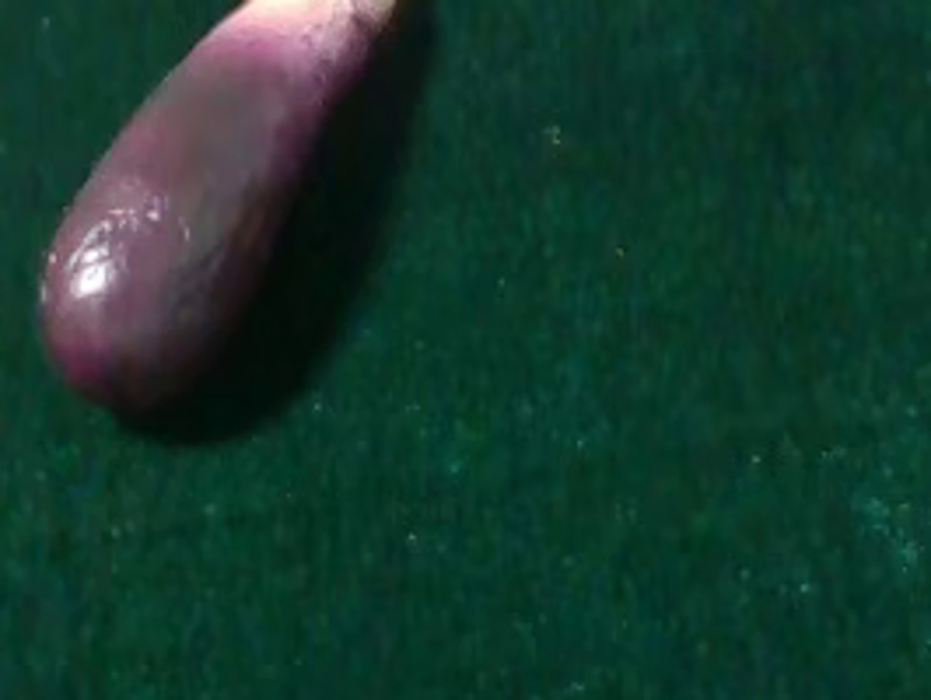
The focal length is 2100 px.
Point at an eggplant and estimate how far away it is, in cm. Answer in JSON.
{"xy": [155, 260], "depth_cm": 47.2}
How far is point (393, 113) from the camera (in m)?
0.56
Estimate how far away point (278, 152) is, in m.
0.51
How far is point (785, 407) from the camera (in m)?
0.48
